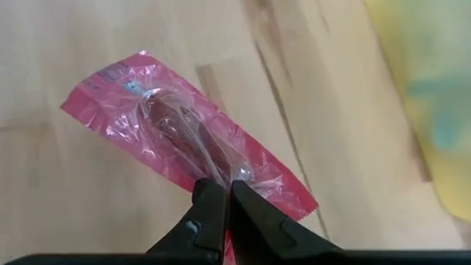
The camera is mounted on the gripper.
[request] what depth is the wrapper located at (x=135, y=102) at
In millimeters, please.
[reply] 117
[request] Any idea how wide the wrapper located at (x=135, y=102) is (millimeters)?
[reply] 36
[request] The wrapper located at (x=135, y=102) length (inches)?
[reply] 4.1
